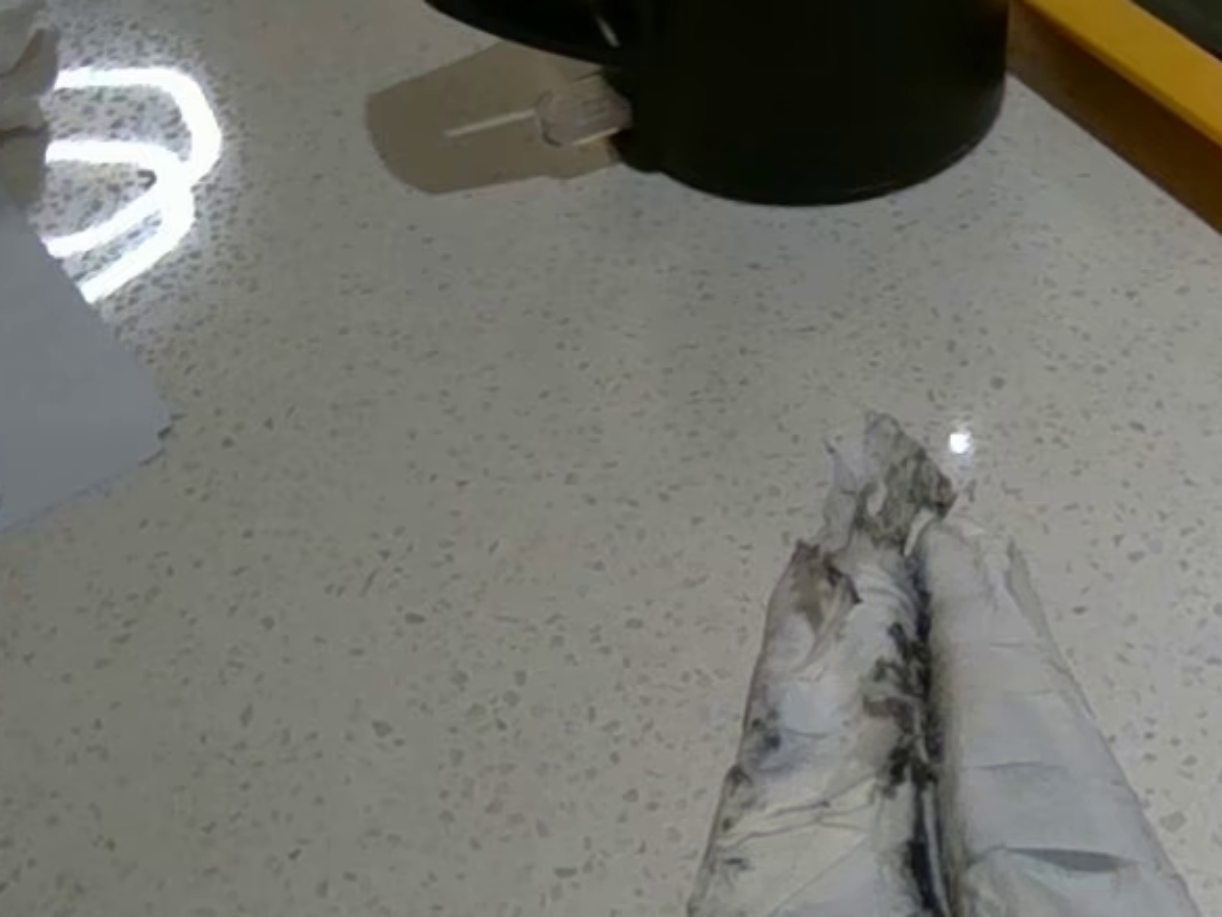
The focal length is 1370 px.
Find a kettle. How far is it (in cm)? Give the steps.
Position in the image: (794, 13)
Endpoints: (494, 36), (1005, 36)
Span in the image = 1005 - 494 = 511 px
Real span ≈ 16.3 cm
Depth = focal length · real span / span in the image = 1370 · 16.3 / 511 = 43.7 cm
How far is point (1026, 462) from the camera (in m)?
0.378
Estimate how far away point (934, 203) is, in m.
0.449
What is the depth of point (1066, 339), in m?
0.406
